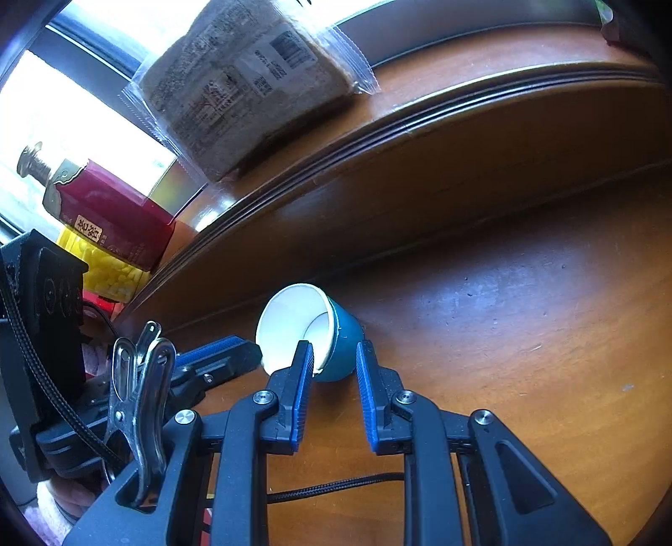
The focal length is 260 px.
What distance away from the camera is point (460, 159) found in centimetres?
11.0

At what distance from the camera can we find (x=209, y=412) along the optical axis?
24.1 cm

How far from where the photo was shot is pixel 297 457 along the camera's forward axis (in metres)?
0.163

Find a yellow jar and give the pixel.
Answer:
[105, 273]

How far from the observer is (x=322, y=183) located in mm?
132

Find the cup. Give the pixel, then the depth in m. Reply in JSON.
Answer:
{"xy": [347, 336], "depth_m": 0.150}

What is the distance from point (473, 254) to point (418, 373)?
0.083 metres

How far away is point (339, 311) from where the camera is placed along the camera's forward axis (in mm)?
150

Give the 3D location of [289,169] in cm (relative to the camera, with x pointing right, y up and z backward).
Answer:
(-2.7, 6.4, -13.6)

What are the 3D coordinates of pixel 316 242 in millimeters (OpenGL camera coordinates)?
(-14, 27, -178)

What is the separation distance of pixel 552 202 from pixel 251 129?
20.7cm

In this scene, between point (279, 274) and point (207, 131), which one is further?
point (279, 274)

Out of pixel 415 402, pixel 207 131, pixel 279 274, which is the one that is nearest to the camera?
pixel 415 402

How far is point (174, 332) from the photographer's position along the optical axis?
366 mm

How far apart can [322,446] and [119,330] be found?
0.571 meters

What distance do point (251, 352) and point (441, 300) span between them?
0.399 ft

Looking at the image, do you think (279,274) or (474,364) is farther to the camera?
(279,274)

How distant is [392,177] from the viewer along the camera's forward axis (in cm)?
12.6

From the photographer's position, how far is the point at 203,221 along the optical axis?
19.3 cm
